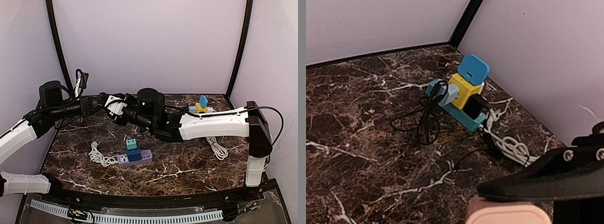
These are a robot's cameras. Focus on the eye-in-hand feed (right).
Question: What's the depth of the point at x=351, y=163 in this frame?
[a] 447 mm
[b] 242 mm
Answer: [a] 447 mm

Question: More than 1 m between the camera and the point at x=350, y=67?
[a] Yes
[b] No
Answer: [b] No

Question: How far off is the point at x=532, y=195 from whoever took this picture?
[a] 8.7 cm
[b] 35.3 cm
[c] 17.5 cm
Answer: [a] 8.7 cm

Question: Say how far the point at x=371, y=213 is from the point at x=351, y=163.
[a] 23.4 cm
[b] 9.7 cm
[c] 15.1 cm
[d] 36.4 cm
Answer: [b] 9.7 cm

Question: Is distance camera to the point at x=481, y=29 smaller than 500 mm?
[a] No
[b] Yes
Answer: [a] No

